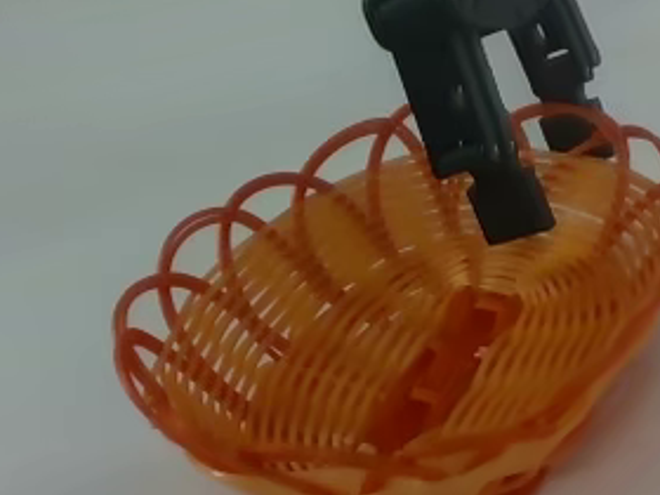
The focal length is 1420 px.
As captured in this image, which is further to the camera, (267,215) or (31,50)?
(31,50)

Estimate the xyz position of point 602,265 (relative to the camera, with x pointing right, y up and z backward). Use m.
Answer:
(0.068, -0.004, -0.359)

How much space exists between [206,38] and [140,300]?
0.240m

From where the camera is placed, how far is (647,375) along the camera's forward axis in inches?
14.11

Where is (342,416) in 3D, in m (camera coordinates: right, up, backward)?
(0.003, -0.040, -0.341)

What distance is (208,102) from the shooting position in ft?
1.872

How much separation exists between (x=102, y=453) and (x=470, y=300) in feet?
0.333

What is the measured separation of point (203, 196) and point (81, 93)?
13.5 centimetres

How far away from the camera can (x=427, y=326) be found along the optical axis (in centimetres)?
36.0

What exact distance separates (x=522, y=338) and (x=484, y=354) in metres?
0.010

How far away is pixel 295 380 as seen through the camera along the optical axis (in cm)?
34.9

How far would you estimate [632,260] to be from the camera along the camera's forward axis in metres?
0.354

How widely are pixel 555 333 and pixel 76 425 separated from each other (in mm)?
127

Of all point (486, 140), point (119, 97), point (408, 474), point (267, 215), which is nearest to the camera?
point (408, 474)

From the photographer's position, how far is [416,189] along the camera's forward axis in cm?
37.9

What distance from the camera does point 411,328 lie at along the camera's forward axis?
1.183 feet

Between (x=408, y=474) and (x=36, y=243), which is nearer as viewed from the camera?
(x=408, y=474)

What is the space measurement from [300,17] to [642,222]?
319mm

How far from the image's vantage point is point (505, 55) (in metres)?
0.568

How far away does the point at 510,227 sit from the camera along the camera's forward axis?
0.351 m

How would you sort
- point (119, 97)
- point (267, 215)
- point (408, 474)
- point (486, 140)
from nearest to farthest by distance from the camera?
point (408, 474) < point (486, 140) < point (267, 215) < point (119, 97)

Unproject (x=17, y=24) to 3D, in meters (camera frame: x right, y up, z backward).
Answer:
(-0.154, 0.110, -0.701)

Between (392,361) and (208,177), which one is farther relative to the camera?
(208,177)
